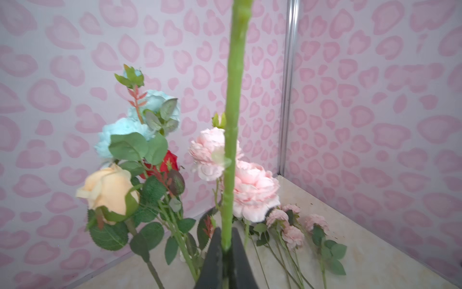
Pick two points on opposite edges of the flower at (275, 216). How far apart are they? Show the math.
Real size ~ 7.0 cm
Endpoints: (266, 220), (286, 213)
Size in the image = sqrt((286 - 266)**2 + (220 - 213)**2) = 21 px
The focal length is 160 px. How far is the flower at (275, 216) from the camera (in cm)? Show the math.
Depth = focal length * real size / size in the image = 160 * 7.0 / 21 = 53.3 cm
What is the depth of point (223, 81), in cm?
59.7
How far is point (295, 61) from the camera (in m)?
0.695
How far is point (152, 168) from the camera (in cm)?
22.2
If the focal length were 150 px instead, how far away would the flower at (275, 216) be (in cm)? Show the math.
Depth = focal length * real size / size in the image = 150 * 7.0 / 21 = 50.0 cm
